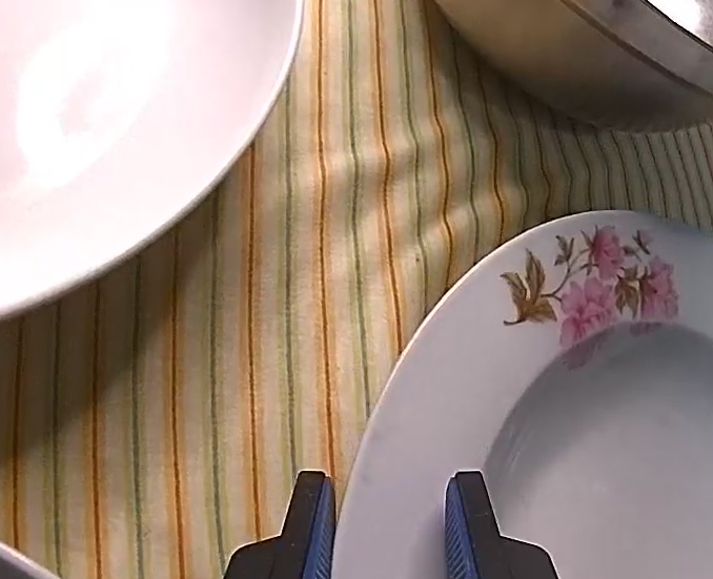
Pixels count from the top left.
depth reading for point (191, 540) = 125 mm
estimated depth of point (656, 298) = 158 mm
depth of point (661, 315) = 157 mm
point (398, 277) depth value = 160 mm
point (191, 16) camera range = 158 mm
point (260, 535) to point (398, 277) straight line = 70 mm
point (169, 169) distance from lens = 127 mm
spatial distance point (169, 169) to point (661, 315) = 126 mm
